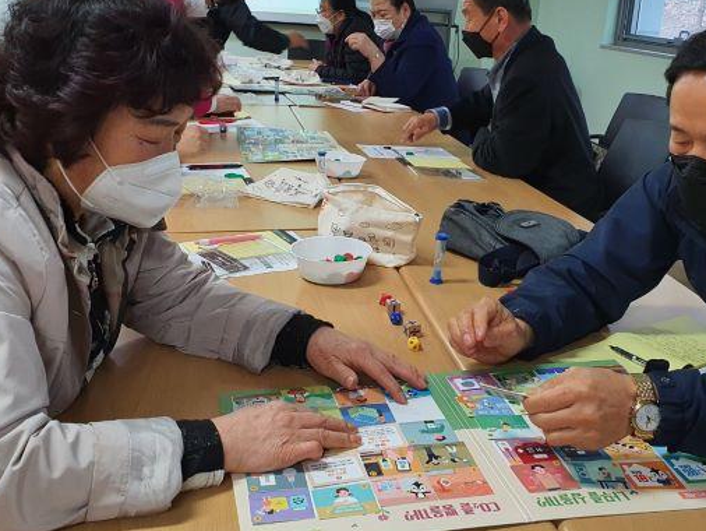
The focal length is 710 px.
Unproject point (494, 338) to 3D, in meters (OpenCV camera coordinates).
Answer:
(0.23, 0.12, 1.18)

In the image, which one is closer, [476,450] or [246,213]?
[476,450]

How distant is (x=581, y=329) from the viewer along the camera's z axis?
1.30 metres

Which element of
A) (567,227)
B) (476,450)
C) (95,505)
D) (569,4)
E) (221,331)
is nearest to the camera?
(95,505)

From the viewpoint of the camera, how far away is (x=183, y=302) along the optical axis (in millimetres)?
1226

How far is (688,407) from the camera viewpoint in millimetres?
921

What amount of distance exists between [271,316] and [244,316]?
4cm

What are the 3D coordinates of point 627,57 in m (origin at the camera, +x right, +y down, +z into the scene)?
(1.95, -1.47, 4.94)

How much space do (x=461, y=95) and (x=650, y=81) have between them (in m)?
1.41

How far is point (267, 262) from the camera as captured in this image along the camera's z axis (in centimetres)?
159

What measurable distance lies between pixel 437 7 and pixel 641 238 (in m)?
5.14

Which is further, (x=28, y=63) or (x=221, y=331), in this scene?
(x=221, y=331)

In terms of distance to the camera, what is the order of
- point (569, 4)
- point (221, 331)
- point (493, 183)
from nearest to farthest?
point (221, 331) < point (493, 183) < point (569, 4)

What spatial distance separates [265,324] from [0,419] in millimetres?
467

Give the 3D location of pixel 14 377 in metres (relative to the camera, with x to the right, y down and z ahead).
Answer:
(-0.36, 0.12, 0.78)

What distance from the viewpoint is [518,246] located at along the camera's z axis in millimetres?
1628

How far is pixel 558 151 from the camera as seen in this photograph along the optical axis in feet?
8.52

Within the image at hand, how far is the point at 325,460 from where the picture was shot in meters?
0.92

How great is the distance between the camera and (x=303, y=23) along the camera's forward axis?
608cm

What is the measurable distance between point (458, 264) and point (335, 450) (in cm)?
82

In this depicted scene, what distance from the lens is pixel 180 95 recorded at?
97 centimetres

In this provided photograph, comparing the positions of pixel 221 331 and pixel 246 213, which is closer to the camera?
pixel 221 331

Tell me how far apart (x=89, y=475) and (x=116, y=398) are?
277 millimetres
